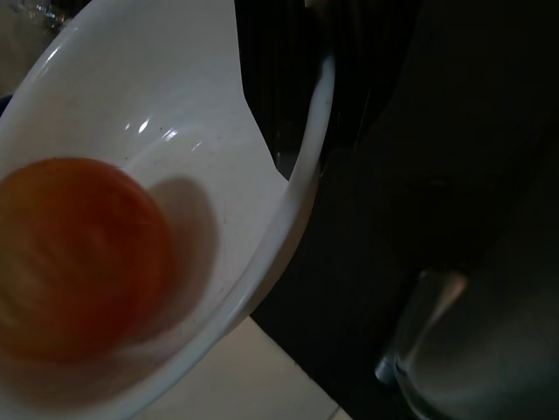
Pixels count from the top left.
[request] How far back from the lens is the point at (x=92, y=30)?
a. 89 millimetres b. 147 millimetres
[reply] b
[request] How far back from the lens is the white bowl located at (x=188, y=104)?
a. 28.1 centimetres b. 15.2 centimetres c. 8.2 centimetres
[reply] b
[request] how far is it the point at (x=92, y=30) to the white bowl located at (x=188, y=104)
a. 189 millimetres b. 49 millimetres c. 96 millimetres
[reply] b
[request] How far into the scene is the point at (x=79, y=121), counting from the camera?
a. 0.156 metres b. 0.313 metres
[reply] a
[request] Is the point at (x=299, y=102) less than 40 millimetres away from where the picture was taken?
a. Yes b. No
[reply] b
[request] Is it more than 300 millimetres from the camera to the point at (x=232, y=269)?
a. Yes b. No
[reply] b
